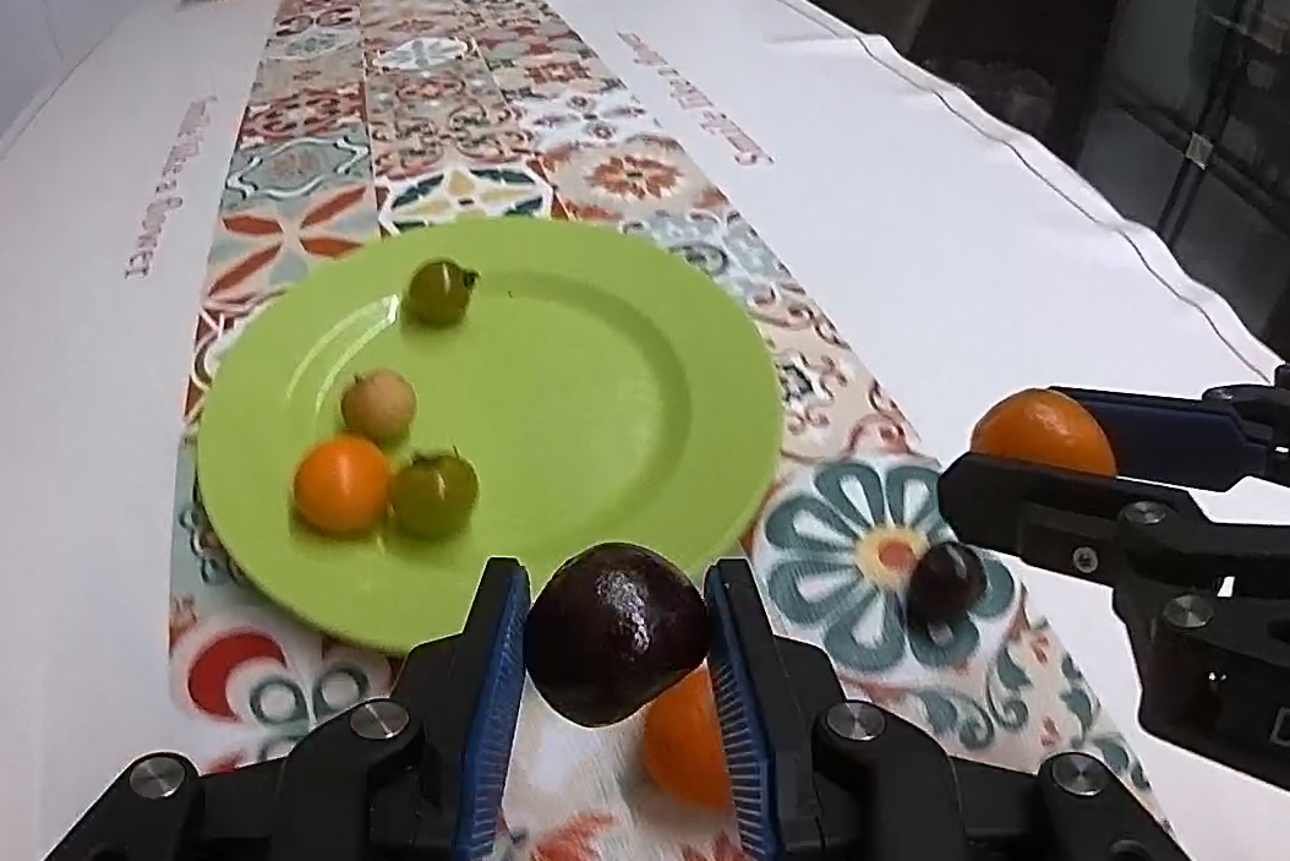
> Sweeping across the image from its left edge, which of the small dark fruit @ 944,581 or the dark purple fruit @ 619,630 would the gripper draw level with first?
The dark purple fruit
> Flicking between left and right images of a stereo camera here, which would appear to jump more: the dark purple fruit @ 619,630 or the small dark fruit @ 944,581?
The dark purple fruit
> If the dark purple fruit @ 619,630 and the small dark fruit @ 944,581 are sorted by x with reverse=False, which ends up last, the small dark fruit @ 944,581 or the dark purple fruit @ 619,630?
The small dark fruit
